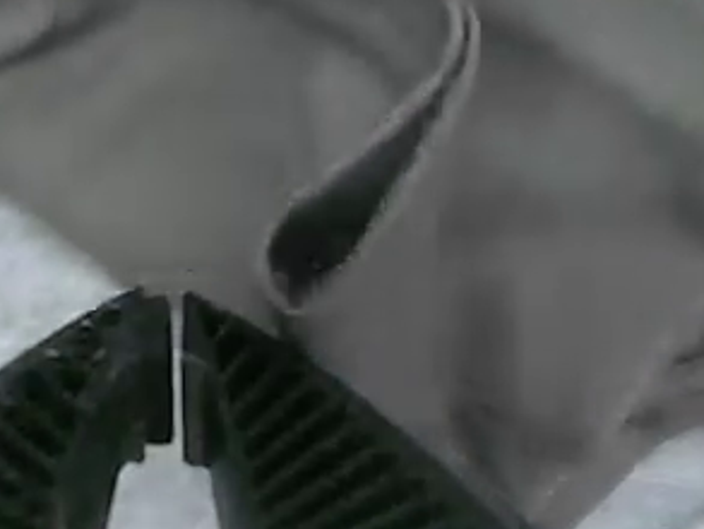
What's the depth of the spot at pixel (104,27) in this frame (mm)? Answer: 148 millimetres or so.
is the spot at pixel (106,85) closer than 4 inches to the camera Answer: No
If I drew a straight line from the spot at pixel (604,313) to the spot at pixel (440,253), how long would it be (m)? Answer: That's roughly 0.026 metres.
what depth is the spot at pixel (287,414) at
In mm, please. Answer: Close to 111 millimetres.
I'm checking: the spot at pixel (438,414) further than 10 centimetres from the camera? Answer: Yes
